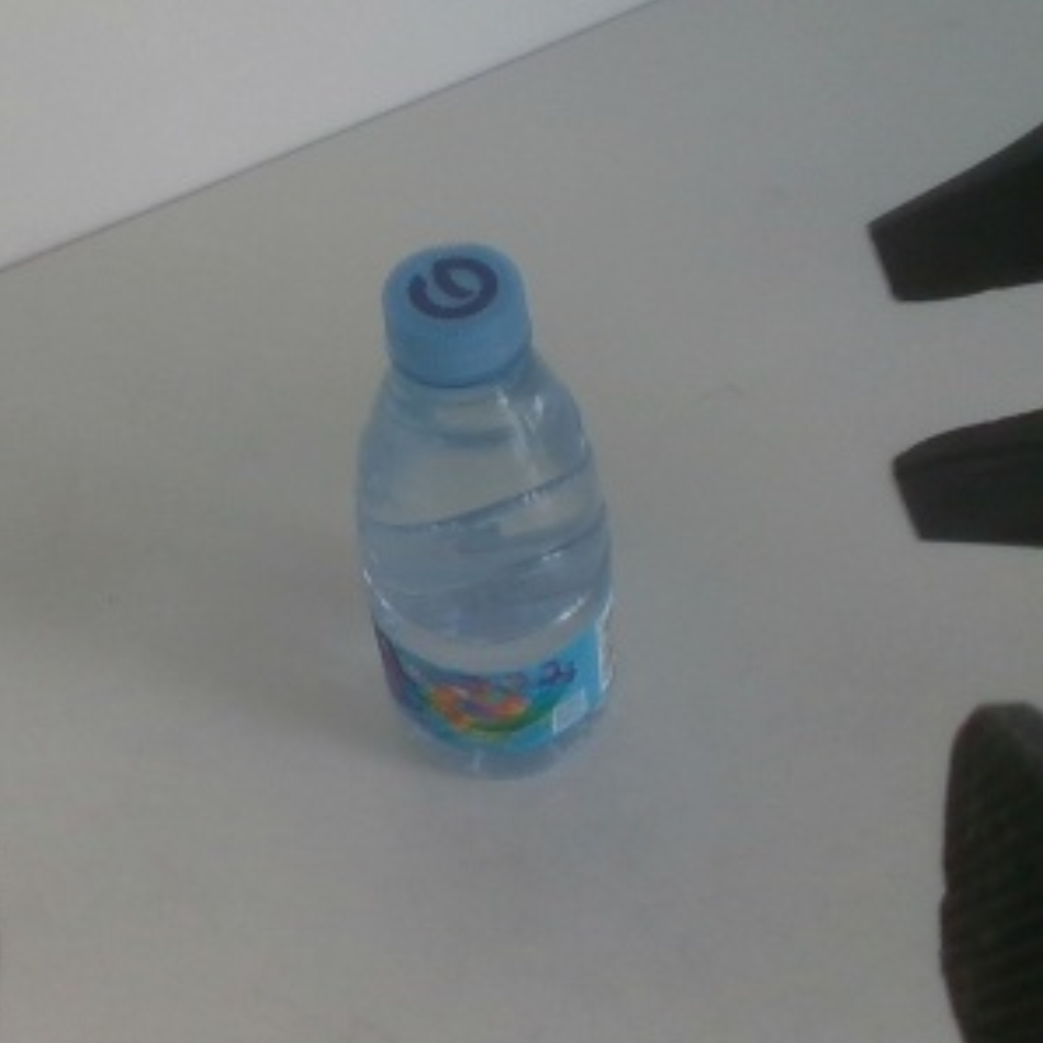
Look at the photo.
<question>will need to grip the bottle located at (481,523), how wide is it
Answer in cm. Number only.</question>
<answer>5.9</answer>
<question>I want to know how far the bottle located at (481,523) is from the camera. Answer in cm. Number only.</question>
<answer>36.6</answer>
